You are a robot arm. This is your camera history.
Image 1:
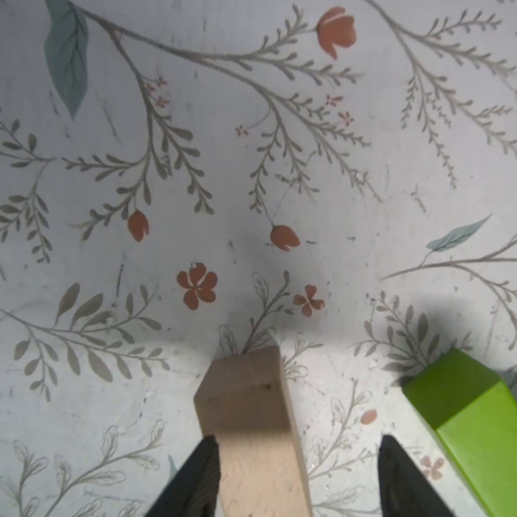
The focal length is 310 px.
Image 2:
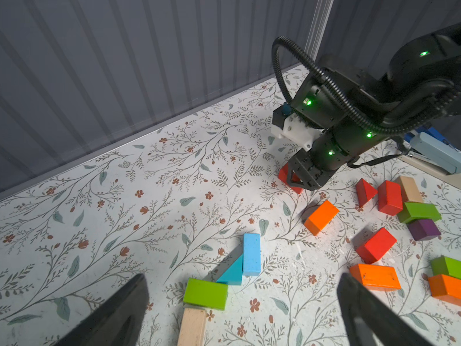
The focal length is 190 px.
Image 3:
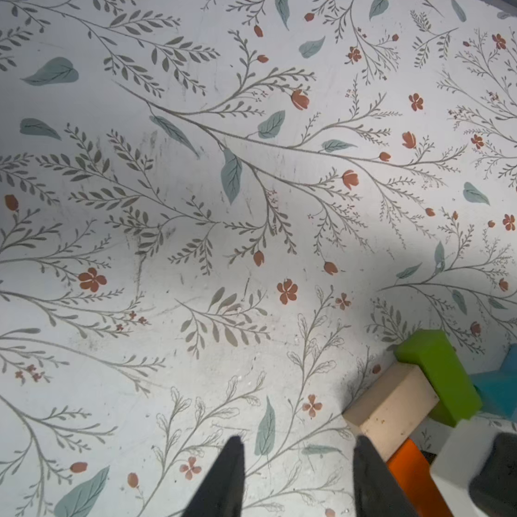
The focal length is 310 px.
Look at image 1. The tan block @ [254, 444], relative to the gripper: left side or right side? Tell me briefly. For the tan block @ [254, 444], it's left.
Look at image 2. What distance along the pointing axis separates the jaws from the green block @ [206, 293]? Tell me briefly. That'd be 11.0 cm.
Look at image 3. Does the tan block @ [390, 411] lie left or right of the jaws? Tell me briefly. That's right.
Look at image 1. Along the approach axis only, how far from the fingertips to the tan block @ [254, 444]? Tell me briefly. 0.6 cm ahead.
